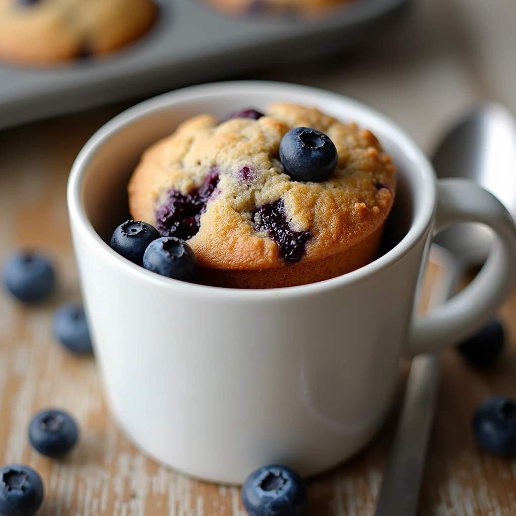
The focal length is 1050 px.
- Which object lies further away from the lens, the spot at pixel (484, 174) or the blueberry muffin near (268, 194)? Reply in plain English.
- That would be the spot at pixel (484, 174).
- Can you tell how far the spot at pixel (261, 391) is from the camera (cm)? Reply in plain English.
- Somewhere near 24.1 centimetres.
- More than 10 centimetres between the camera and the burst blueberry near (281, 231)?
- yes
